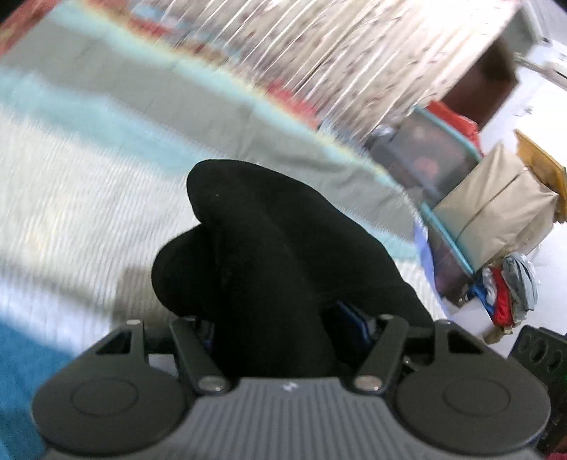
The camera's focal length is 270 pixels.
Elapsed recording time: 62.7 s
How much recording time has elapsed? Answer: 62.7 seconds
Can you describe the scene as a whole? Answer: A gripper is holding a bunched-up piece of black fabric in front of a surface covered with a striped, patterned cloth in blue, grey and white. Pleated fabric hangs in the background, and more fabric items are piled on the right.
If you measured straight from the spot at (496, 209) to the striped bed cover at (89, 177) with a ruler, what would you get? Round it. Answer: About 1.10 meters, straight-line.
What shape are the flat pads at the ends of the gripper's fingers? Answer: Round, like discs
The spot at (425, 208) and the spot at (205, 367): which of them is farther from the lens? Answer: I think the spot at (425, 208).
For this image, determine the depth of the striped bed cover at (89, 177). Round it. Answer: About 0.27 meters from the camera.
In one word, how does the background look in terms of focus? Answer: Blurry
